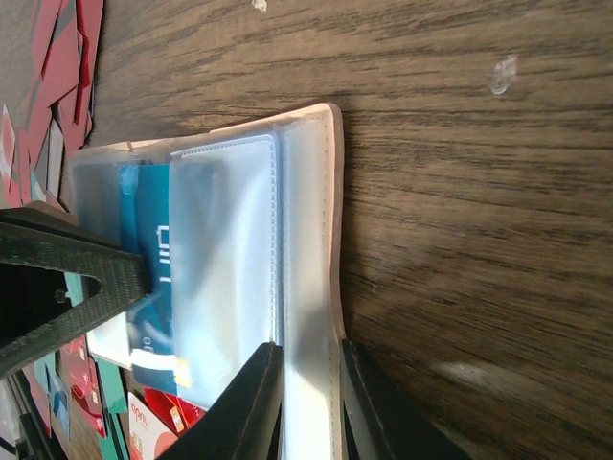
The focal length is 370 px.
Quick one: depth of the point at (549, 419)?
6.8 centimeters.
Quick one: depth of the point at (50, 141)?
27.7 centimeters.
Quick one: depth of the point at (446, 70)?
7.5 centimeters.
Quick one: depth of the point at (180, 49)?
14.3 centimeters.
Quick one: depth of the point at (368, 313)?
9.3 centimeters.
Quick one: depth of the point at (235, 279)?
11.5 centimeters.
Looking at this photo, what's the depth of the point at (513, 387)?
7.1 centimeters.
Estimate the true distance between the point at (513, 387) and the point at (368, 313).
3.4 centimeters.
